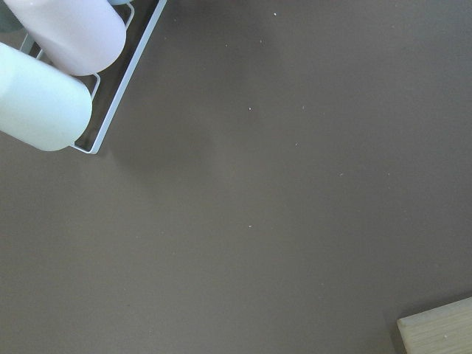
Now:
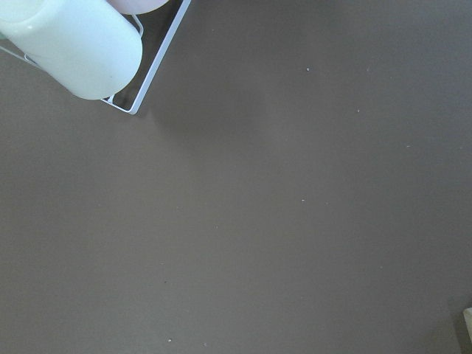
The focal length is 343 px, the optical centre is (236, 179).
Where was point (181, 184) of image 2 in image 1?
[141, 215]
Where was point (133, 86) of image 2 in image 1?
[94, 128]
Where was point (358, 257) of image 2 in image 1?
[301, 276]
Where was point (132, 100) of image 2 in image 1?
[92, 141]
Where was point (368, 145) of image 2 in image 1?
[306, 175]
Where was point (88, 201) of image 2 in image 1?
[56, 235]
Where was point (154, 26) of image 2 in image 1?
[111, 75]
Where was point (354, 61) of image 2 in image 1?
[290, 100]
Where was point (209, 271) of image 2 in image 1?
[169, 294]
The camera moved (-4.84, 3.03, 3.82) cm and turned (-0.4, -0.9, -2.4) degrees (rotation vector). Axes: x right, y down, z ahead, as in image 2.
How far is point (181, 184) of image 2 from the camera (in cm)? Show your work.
Same point in image 1: (141, 215)
Lens distortion: small
Without the rotation = (141, 215) rotated by (0.4, 0.9, 2.4) degrees = (145, 209)
Disparity in x = 145 - 181 = -36 px
Pixels from centre = 145 - 236 = -91 px
Depth = (focal length × move right - pixels from centre × move ahead) / disparity = (343 × (-4.84) - (-91) × 3.82) / (-36) = (-1660.12 - (-347.62)) / (-36) = -1312.5 / (-36) = 36.5 cm
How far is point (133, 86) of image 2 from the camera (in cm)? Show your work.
Same point in image 1: (94, 128)
Lens distortion: small
Without the rotation = (94, 128) rotated by (0.4, 0.9, 2.4) degrees = (102, 120)
Disparity in y = 120 - 86 = 34 px
Pixels from centre = 120 - 179 = -59 px
Depth = (focal length × move down - pixels from centre × move ahead) / disparity = (343 × 3.03 - (-59) × 3.82) / 34 = (1039.29 - (-225.38)) / 34 = 1264.67 / 34 = 37.2 cm
